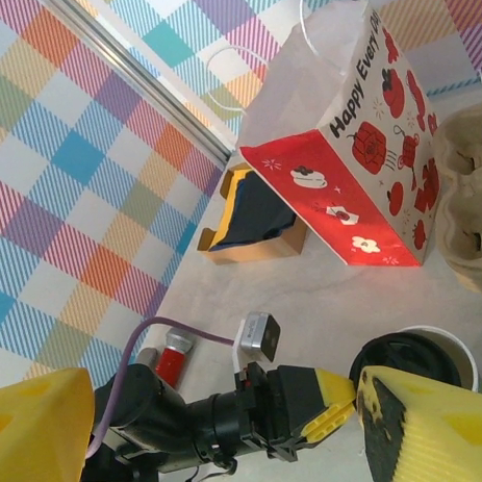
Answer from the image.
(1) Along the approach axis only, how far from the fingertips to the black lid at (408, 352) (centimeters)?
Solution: 19.9 centimeters
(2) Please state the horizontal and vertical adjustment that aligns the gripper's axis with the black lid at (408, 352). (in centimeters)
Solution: 16.0 centimeters to the right and 17.1 centimeters down
